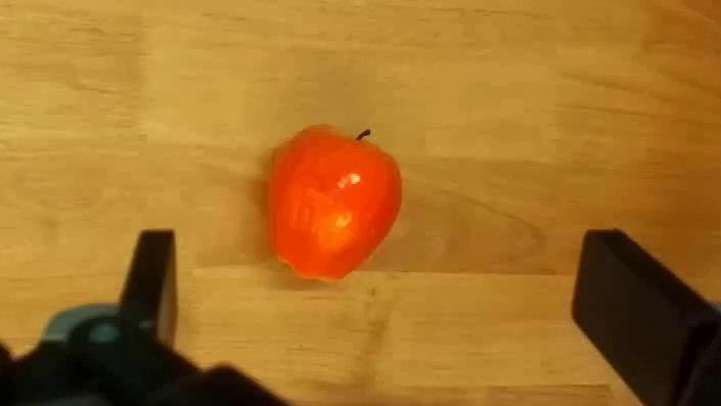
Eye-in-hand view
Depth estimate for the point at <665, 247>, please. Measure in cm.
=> 55.2
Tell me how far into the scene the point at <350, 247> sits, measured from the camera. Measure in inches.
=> 16.2
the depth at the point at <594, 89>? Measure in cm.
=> 52.3
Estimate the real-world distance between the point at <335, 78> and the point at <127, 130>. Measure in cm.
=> 13.2
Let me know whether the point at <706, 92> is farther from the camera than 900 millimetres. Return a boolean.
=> False
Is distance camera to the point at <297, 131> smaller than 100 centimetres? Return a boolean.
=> True
